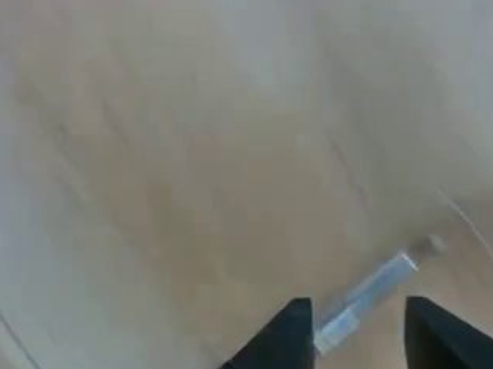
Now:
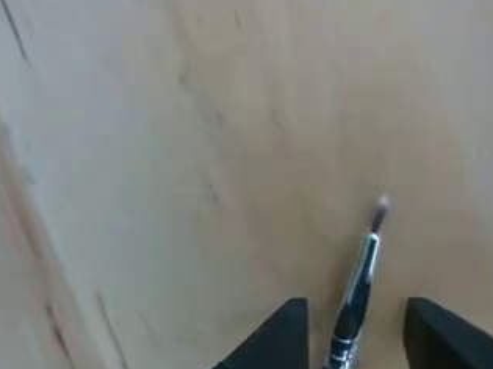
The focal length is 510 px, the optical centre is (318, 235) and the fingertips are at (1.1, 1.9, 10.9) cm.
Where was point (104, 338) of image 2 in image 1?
[12, 347]
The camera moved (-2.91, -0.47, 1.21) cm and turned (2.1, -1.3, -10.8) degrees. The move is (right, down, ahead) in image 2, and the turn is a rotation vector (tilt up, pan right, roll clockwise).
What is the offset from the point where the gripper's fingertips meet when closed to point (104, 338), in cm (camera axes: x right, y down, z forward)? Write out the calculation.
In image 1: (12, 347)
Lens distortion: small
Without the rotation = (12, 347) rotated by (-2.1, 1.3, 10.8) degrees = (8, 307)
Shift in x = 8 - 104 = -96 px
Pixels from centre = 8 - 318 = -310 px
Depth = (focal length * move right - pixels from centre * move ahead) / shift = (510 * (-2.91) - (-310) * 1.21) / (-96) = (-1484.1 - (-375.1)) / (-96) = -1109 / (-96) = 11.6 cm
Right of the camera = (x - centre x) * depth / focal length = (104 - 318) * 11.6 / 510 = -4.9 cm
Down from the camera = (y - centre y) * depth / focal length = (338 - 235) * 11.6 / 510 = 2.3 cm
Offset = (right, down, depth) - fingertips = (-4.9, 2.3, 11.6) - (1.1, 1.9, 10.9) = (-6.0, 0.4, 0.7) cm
Is that point where the fingertips would close? no
